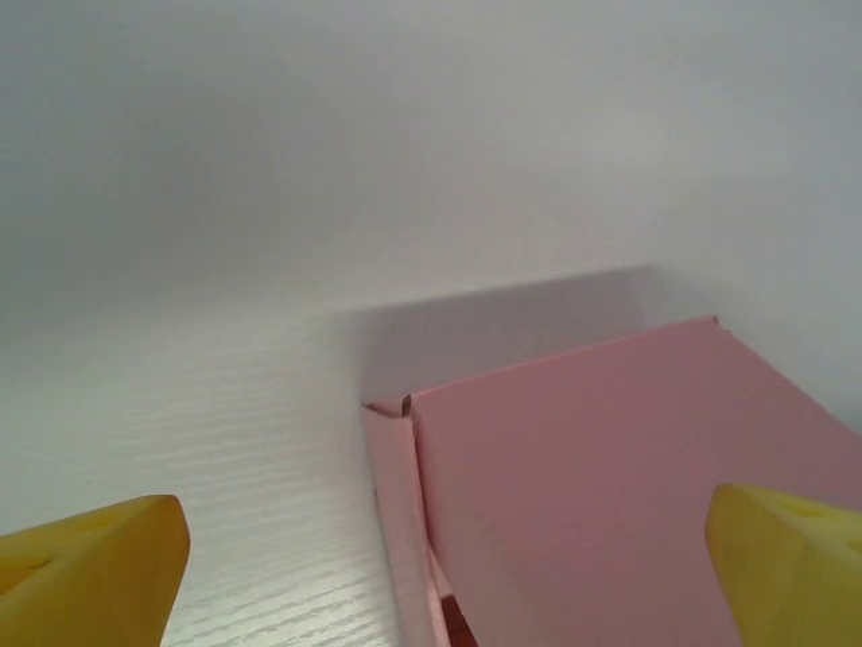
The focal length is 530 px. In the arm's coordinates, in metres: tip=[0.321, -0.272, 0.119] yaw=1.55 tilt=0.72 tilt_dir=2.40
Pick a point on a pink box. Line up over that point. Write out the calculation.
Pink box: at (606, 485)
Spot straight below the gripper: (288, 439)
Gap right in the image ≈ 0.070 m
Gap up in the image ≈ -0.008 m
Image right, in the arm's axes = (cos(yaw), sin(yaw)) = (cos(1.55), sin(1.55)) = (0.021, 1.000)
Image up, in the arm's axes = (-sin(yaw), cos(yaw)) = (-1.000, 0.021)
Move = gap right * image right + gap up * image up = 0.070 * (0.021, 1.000) + (-0.008) * (-1.000, 0.021) = (0.009, 0.070) m
Goal = tip + move = (0.321, -0.272) + (0.009, 0.070) = (0.330, -0.202) m
Distance to move = sqrt(0.009^2 + 0.070^2) = 0.071 m
Lined up before moving (within 0.02 m)? 0.071 >= 0.02, so no
